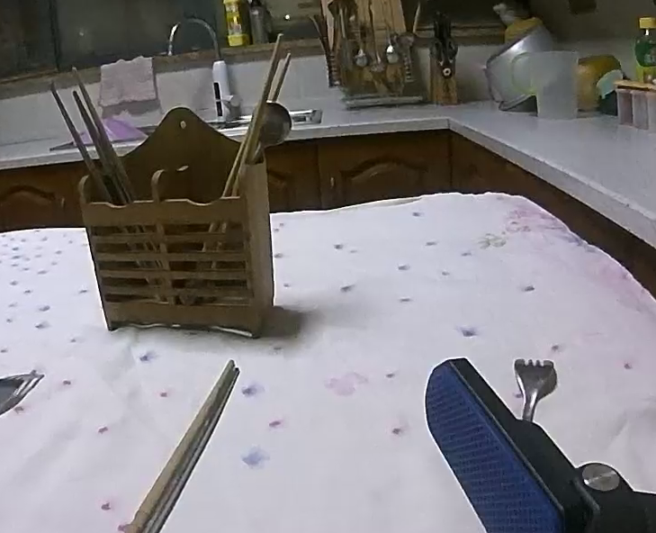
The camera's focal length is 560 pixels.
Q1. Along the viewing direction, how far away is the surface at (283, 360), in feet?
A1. 1.4 ft

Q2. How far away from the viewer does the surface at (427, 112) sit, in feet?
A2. 5.1 ft

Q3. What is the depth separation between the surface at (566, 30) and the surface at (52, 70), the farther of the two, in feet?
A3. 0.9 ft

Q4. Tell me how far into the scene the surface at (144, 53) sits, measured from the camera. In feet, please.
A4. 6.6 ft

